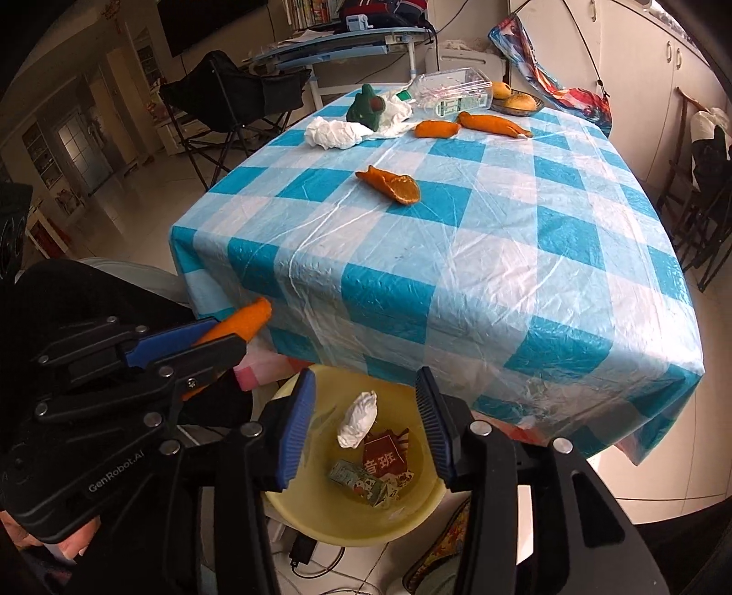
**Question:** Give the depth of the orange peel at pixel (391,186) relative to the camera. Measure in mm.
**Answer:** approx. 195mm

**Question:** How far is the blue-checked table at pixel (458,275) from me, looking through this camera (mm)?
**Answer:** approx. 151mm

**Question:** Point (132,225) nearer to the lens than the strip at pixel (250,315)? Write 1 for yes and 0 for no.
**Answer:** 0

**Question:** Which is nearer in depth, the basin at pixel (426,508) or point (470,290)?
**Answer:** point (470,290)

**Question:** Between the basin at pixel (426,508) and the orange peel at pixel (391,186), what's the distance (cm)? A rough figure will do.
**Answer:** approx. 29cm

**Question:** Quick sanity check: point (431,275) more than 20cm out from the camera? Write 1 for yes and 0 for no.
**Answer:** 0

